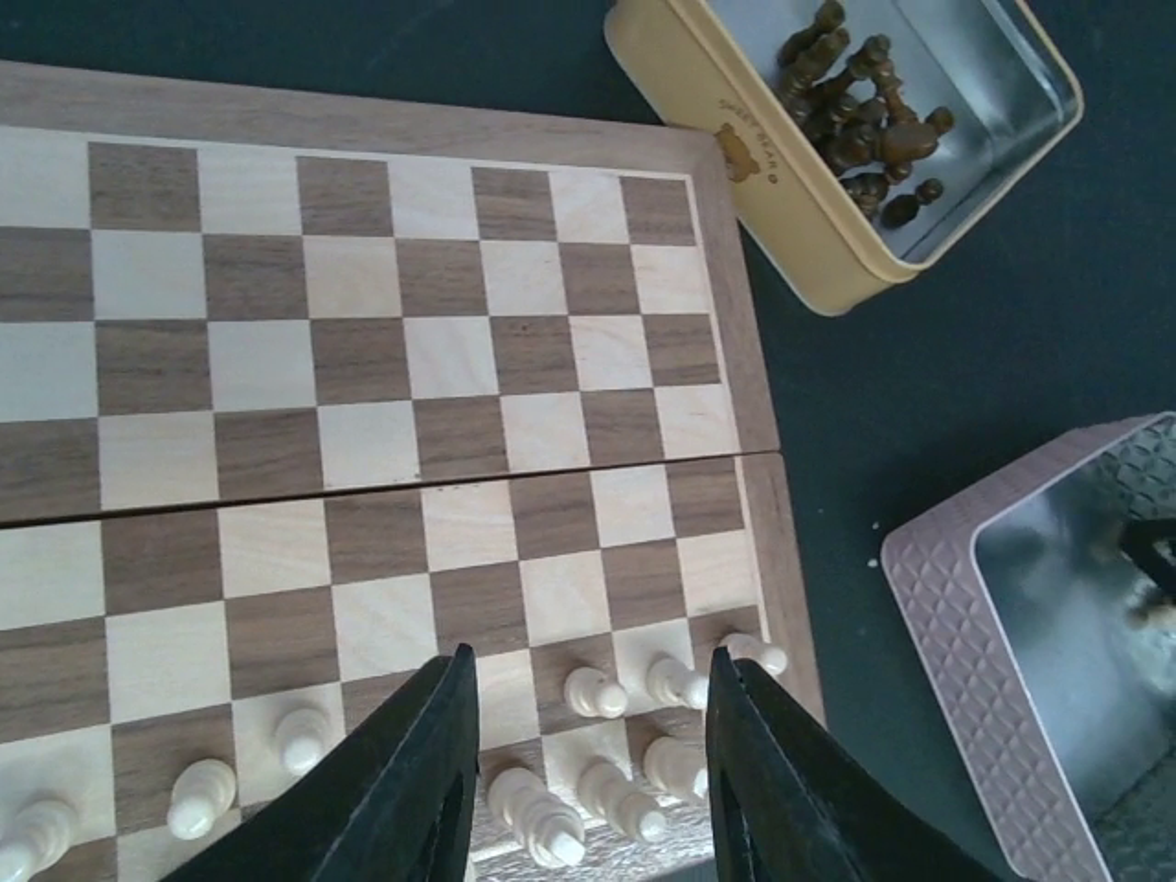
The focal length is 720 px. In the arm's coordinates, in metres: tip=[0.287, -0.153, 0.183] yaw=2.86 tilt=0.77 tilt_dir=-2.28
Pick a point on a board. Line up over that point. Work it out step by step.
Board: pixel (370, 370)
Where the gripper would land: (424, 648)
Offset right in the image ≈ -0.024 m
Offset up in the image ≈ 0.090 m
Image right, in the arm's axes = (cos(yaw), sin(yaw)) = (cos(2.86), sin(2.86)) = (-0.961, 0.278)
Image up, in the arm's axes = (-sin(yaw), cos(yaw)) = (-0.278, -0.961)
Move = offset right × image right + offset up × image up = -0.024 × (-0.961, 0.278) + 0.090 × (-0.278, -0.961) = (-0.002, -0.093) m
New position = tip + move = (0.287, -0.153) + (-0.002, -0.093) = (0.285, -0.246) m
Length of the move = √((-0.002)² + (-0.093)²) = 0.093 m
Lined up already (within 0.02 m)? 0.093 ≥ 0.02, so no
